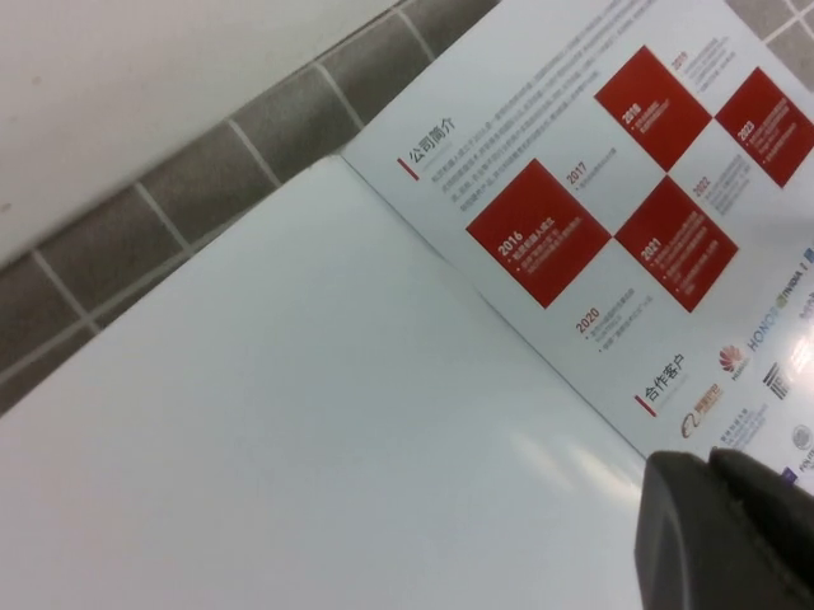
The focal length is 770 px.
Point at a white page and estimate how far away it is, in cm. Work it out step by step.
Position in the image: (281, 421)
Edge pixels: (43, 383), (564, 383)
Apparent size = 564 - 43 = 521 px
Physical size ≈ 21.6 cm
Depth = focal length × physical size / apparent size = 770 × 21.6 / 521 = 31.9 cm
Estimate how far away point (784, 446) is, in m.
0.371
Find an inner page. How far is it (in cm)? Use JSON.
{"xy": [611, 216], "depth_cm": 38.3}
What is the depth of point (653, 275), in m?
0.379
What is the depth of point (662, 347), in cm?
36.8
